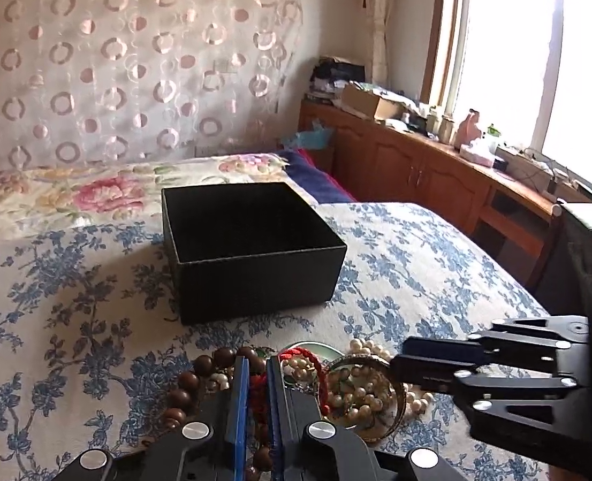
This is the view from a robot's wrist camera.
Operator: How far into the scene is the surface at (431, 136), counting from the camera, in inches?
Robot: 67.1 in
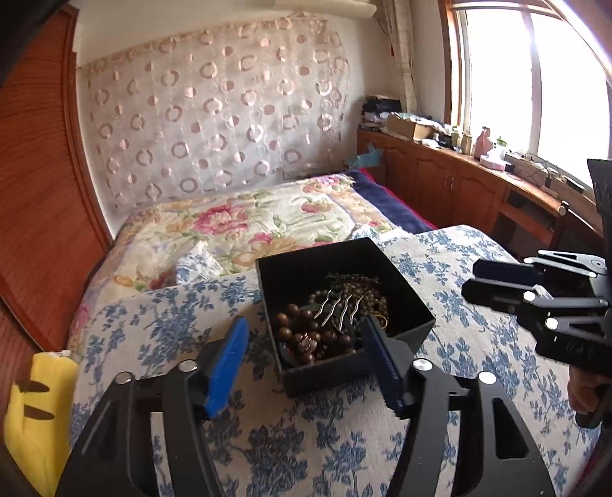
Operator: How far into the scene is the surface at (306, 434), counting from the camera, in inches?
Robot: 5.9 in
